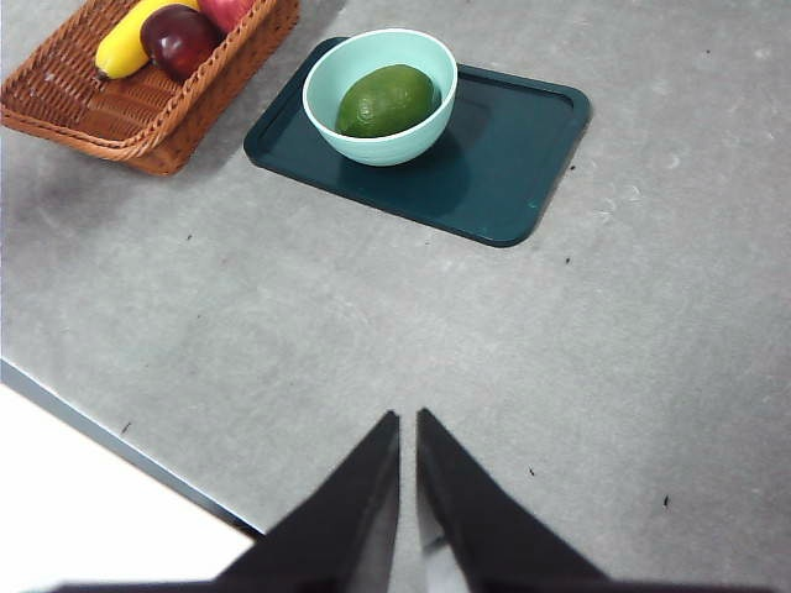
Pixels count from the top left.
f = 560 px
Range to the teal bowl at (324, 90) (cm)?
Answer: Approximately 44.8cm.
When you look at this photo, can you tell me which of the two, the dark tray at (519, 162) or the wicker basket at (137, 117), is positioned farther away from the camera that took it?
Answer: The wicker basket is the more distant one.
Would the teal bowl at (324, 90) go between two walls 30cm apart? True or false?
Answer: true
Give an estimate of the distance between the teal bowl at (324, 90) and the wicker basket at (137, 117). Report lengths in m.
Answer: Looks like 0.203m.
